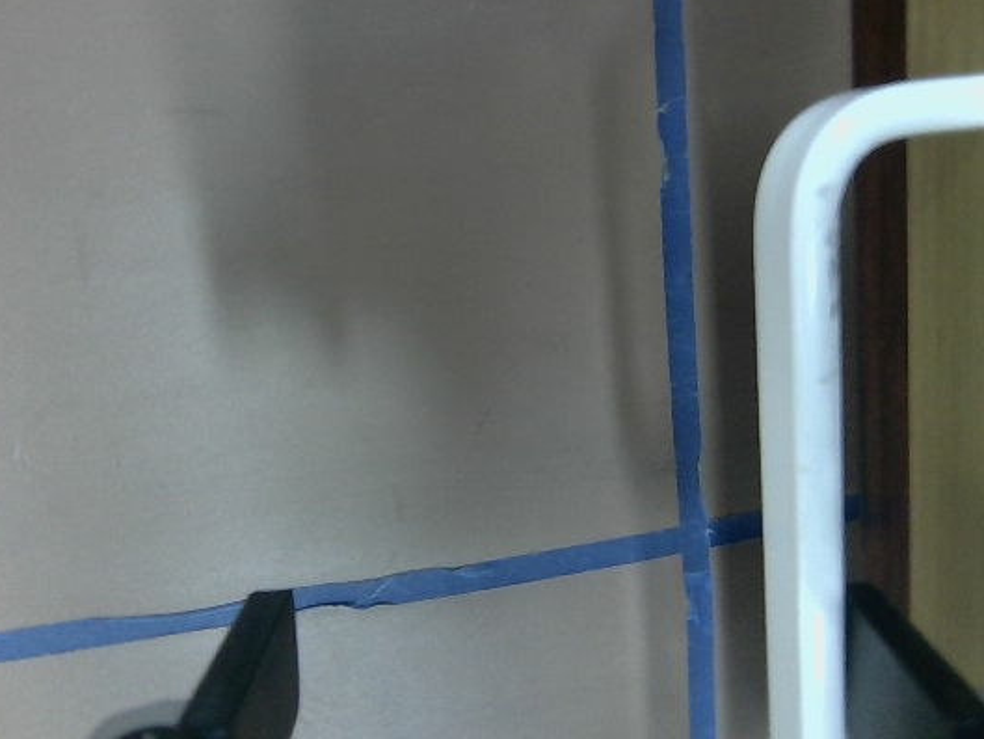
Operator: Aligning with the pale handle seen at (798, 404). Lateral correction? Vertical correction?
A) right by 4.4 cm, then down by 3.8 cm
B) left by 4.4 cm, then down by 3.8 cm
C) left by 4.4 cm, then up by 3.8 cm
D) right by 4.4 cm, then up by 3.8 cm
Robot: D) right by 4.4 cm, then up by 3.8 cm
